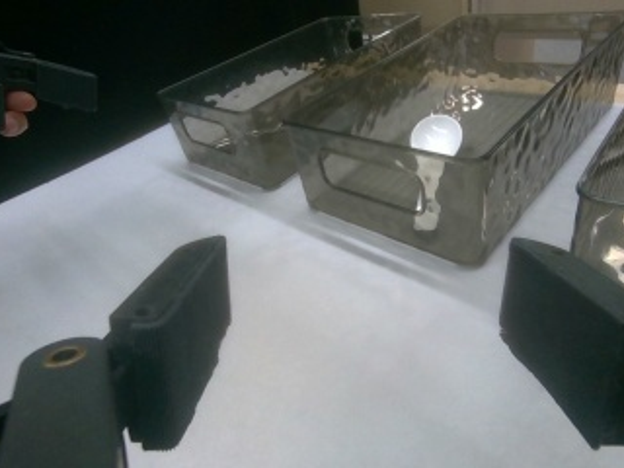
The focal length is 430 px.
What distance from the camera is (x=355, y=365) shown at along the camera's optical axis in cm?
22.2

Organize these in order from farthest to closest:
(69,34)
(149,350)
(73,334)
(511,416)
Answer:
(69,34), (73,334), (511,416), (149,350)

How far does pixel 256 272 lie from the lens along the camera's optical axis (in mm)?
299

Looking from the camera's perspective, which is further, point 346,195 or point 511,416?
point 346,195

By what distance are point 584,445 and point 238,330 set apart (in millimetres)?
182

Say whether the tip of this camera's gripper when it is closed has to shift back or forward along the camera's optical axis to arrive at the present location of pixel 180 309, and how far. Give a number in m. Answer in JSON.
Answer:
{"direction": "back", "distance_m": 0.042}

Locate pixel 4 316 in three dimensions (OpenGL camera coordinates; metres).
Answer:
(-0.229, -0.062, -0.323)

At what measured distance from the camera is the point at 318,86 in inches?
14.80

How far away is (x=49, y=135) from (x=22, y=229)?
450mm

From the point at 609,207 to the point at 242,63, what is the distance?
423 mm

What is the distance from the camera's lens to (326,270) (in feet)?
0.934

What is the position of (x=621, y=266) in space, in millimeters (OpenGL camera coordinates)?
(134, -14, -177)

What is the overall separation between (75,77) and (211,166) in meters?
0.159

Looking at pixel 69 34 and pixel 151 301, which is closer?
pixel 151 301

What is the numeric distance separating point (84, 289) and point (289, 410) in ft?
0.673

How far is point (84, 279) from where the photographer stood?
0.337 meters

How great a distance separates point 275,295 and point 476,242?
0.128 m

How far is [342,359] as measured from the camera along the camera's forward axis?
0.227 m

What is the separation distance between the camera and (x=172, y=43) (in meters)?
1.029

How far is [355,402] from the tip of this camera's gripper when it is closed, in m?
0.121

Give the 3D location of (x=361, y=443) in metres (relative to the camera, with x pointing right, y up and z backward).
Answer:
(0.023, -0.095, -0.190)

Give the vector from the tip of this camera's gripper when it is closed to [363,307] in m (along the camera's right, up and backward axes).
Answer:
(0.018, -0.037, -0.140)

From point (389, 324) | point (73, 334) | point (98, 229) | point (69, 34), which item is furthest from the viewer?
point (69, 34)

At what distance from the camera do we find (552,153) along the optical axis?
286 mm

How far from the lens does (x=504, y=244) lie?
26.5 cm

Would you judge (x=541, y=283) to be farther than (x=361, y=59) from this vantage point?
No

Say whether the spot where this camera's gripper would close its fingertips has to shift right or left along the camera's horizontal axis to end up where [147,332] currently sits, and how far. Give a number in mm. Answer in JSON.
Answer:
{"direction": "left", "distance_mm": 37}
